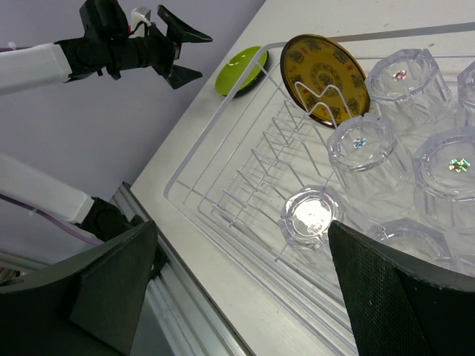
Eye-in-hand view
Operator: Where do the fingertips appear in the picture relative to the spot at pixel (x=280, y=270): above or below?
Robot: above
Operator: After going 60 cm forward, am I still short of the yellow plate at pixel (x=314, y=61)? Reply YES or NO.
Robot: NO
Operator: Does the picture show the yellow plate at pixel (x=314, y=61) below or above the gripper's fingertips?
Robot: above
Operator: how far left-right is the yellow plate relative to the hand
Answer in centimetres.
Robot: 9.5 cm right
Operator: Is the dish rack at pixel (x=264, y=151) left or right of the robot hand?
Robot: right
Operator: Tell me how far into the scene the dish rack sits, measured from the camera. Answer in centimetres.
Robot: 53.2 cm
